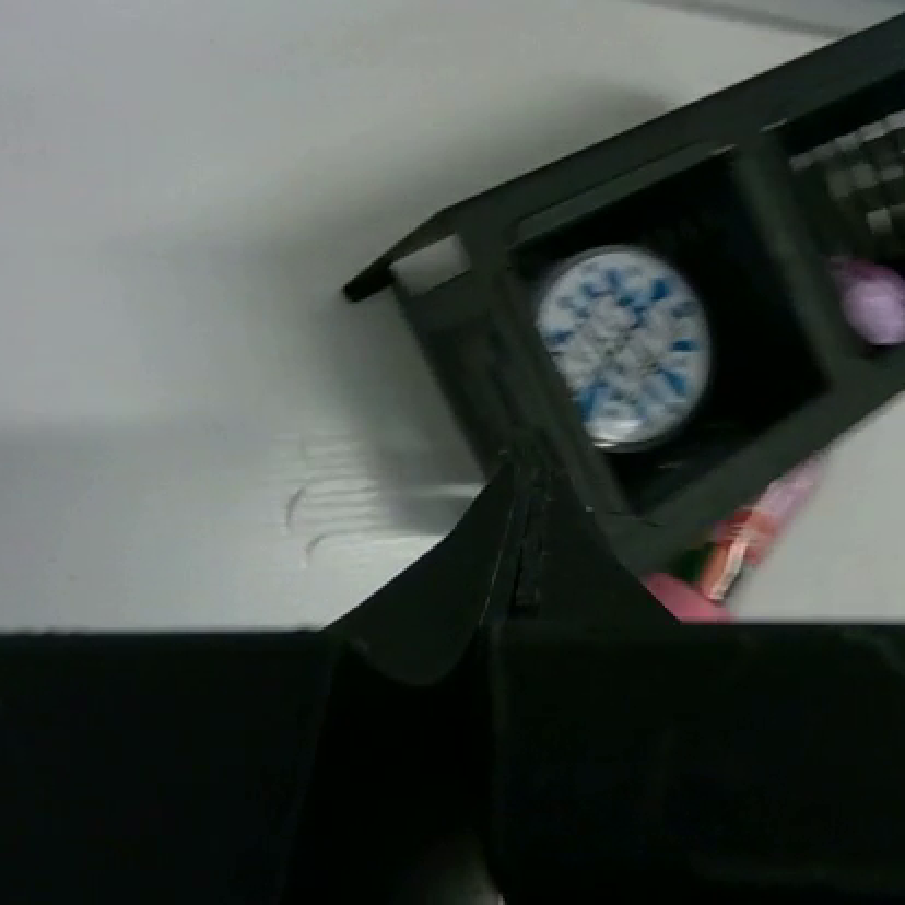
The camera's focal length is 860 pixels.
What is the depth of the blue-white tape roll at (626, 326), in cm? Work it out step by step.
Real span ≈ 6.0 cm
Opposite edges: (588, 253), (674, 430)
Apparent span = √((674 − 588)² + (430 − 253)²) = 197 px
Distance = focal length × real span / apparent span = 860 × 6.0 / 197 = 26.2 cm
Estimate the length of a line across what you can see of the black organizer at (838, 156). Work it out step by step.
Real span ≈ 10.5 cm
Opposite edges: (628, 135), (842, 430)
Apparent span = √((842 − 628)² + (430 − 135)²) = 364 px
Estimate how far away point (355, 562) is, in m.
0.32
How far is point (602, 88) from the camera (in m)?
0.37
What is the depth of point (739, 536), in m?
0.34
